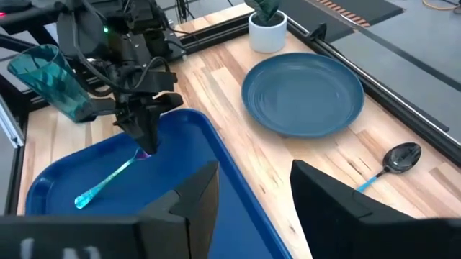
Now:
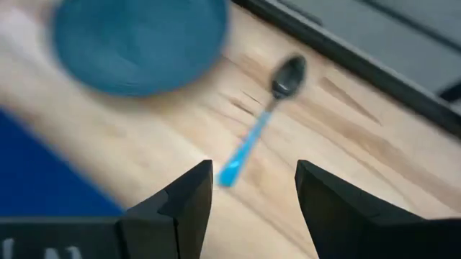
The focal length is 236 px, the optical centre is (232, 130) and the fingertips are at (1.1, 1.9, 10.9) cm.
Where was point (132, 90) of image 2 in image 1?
[278, 129]
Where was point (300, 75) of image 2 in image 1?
[413, 161]
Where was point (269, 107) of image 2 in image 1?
[377, 175]
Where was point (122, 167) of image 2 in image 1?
[258, 174]
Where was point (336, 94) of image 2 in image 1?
[444, 183]
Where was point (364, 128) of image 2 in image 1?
out of view
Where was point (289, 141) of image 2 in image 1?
[383, 199]
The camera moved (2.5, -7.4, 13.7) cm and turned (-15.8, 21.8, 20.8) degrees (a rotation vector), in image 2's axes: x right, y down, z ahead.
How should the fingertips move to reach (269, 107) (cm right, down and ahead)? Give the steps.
In image 1: (377, 175)
Lens distortion: small
With the camera's turn undone = (377, 175) rotated by (15.8, -21.8, -20.8) degrees = (269, 76)
Shift in y = 76 − 107 = -31 px
Pixels from centre = 76 − 130 = -54 px
Depth = (focal length × move down − pixels from centre × move ahead) ÷ shift = (236 × (-7.4) − (-54) × 13.7) ÷ (-31) = (-1746.4 − (-739.8)) ÷ (-31) = -1006.6 ÷ (-31) = 32.5 cm
Right of the camera = (x − centre x) × depth ÷ focal length = (269 − 232) × 32.5 ÷ 236 = 5.1 cm
Down from the camera = (y − centre y) × depth ÷ focal length = (107 − 130) × 32.5 ÷ 236 = -3.2 cm
From the fingertips = (right, down, depth) − fingertips = (5.1, -3.2, 32.5) − (1.1, 1.9, 10.9) = (4.0, -5.1, 21.6) cm
Between the fingers? no
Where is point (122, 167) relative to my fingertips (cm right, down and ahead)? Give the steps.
In image 1: (258, 174)
Lens distortion: small
With the camera's turn undone = (258, 174) rotated by (15.8, -21.8, -20.8) degrees = (170, 114)
Shift in y = 114 − 167 = -53 px
Pixels from centre = 114 − 130 = -16 px
Depth = (focal length × move down − pixels from centre × move ahead) ÷ shift = (236 × (-7.4) − (-16) × 13.7) ÷ (-53) = (-1746.4 − (-219.2)) ÷ (-53) = -1527.2 ÷ (-53) = 28.8 cm
Right of the camera = (x − centre x) × depth ÷ focal length = (122 − 232) × 28.8 ÷ 236 = -13.4 cm
Down from the camera = (y − centre y) × depth ÷ focal length = (167 − 130) × 28.8 ÷ 236 = 4.5 cm
From the fingertips = (right, down, depth) − fingertips = (-13.4, 4.5, 28.8) − (1.1, 1.9, 10.9) = (-14.5, 2.6, 17.9) cm
Between the fingers? no
